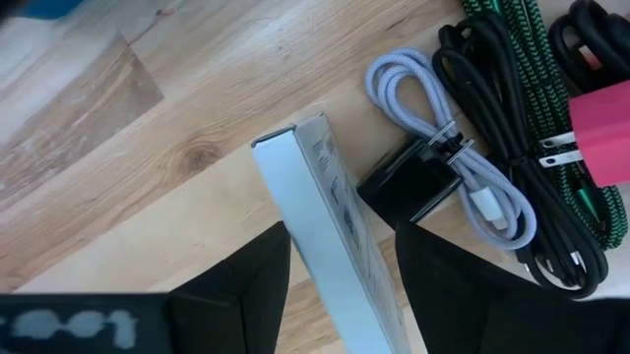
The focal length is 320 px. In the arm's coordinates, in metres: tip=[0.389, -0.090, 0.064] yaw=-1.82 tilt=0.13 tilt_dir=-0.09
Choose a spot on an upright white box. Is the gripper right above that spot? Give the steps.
Upright white box: at (325, 236)
Spot straight below the gripper: (346, 235)
Offset right in the picture ≈ -0.008 m
Offset up in the picture ≈ 0.005 m
Picture right, in the arm's axes = (cos(yaw), sin(yaw)) = (cos(-1.82), sin(-1.82)) = (-0.247, -0.969)
Picture up, in the arm's axes = (-sin(yaw), cos(yaw)) = (0.969, -0.247)
Move = offset right * picture right + offset up * picture up = -0.008 * (-0.247, -0.969) + 0.005 * (0.969, -0.247) = (0.007, 0.007) m
New position = tip + move = (0.389, -0.090) + (0.007, 0.007) = (0.396, -0.083) m
Distance to move = sqrt(0.007^2 + 0.007^2) = 0.010 m
Lined up (within 0.02 m)? 0.010 < 0.02, so yes
